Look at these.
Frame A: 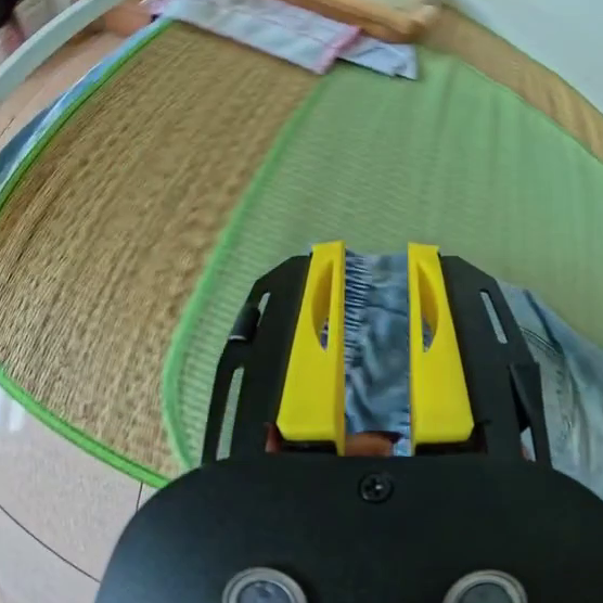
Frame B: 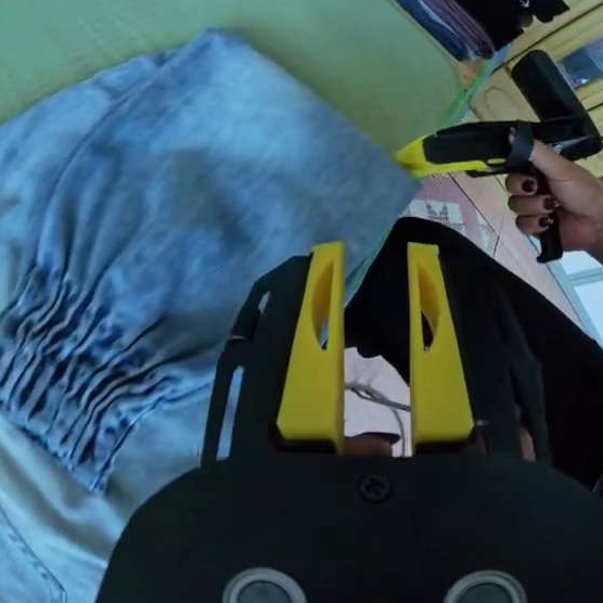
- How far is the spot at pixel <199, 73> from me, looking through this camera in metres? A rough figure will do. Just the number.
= 0.21
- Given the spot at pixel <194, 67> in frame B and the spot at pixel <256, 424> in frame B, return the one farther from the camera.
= spot at pixel <194, 67> in frame B
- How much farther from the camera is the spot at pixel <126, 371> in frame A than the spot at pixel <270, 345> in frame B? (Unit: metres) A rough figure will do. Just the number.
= 0.17
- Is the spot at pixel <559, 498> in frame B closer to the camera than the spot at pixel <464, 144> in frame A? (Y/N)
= Y
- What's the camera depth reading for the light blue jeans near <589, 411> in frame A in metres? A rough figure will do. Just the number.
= 0.26
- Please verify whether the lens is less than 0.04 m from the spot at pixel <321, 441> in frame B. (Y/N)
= N
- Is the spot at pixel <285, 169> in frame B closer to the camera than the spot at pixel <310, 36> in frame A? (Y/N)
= Y
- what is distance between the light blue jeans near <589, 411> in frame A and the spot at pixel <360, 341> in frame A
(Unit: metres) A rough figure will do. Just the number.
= 0.33
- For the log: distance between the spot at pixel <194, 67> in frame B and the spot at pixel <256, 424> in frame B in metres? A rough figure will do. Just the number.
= 0.27
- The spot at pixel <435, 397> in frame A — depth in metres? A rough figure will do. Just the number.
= 0.07
